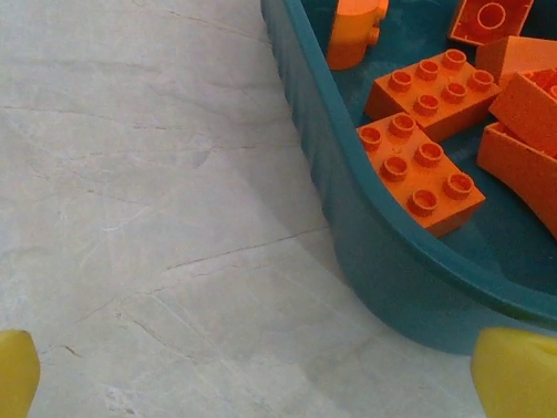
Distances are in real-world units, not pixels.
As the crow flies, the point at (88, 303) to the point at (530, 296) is 12.8 cm.
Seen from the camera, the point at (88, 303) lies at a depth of 14.4 cm.
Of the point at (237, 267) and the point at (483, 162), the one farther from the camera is the point at (483, 162).
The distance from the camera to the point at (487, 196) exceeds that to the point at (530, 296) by 9.8 cm.
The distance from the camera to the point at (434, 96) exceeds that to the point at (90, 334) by 4.2 cm.
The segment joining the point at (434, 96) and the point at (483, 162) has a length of 3.6 cm.
